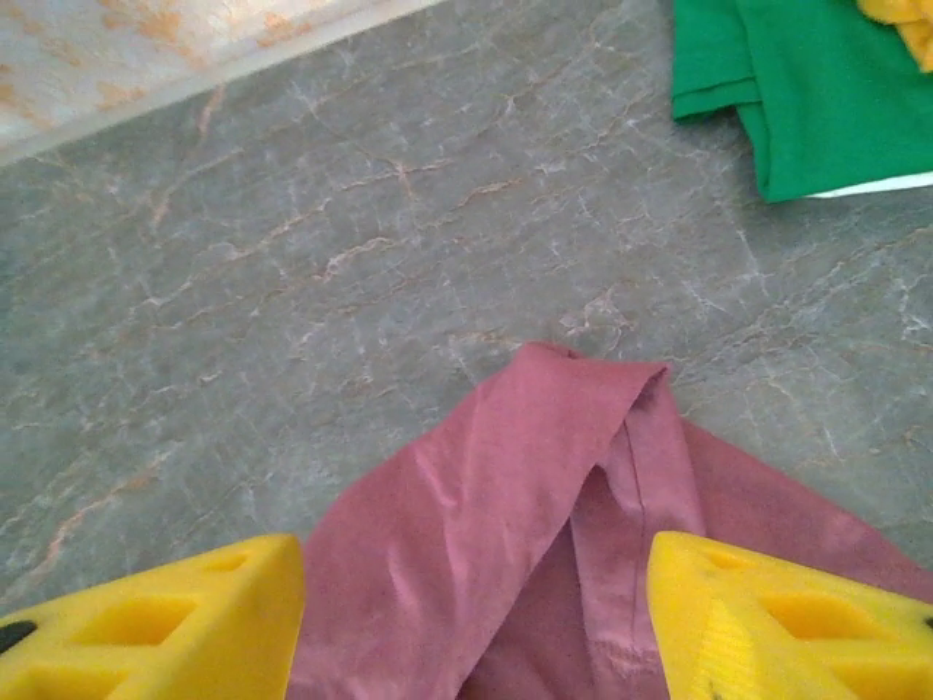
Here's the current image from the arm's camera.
Before grasping the cloth at x=477, y=568, what lateral and vertical alignment move is needed?
Aiming the tool tip at the cloth at x=477, y=568 without moving forward requires 0.2cm to the right and 11.7cm down.
Along the approach axis, how far is the cloth at x=477, y=568 ahead of the jaws?
Moving straight along its axis, the tool tip reaches the level of the cloth at x=477, y=568 after 10.6cm.
